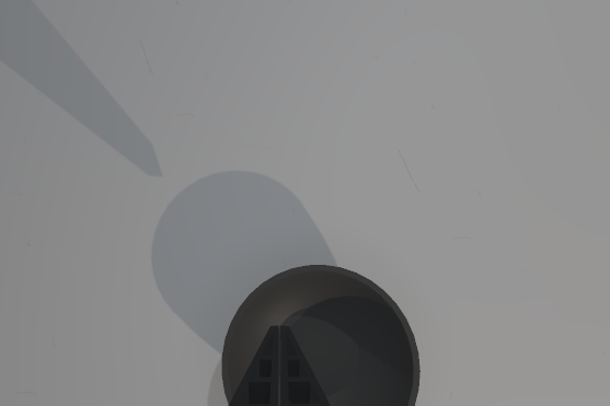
In the left-right direction, the bowl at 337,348 is displaced from the claw by 32 mm to the right.
Measured left/right from the fingertips, the spot at 239,58 sits 27 mm to the left.
Centering the claw on the spot at 536,187 means moving it 157 mm to the right and 54 mm up.
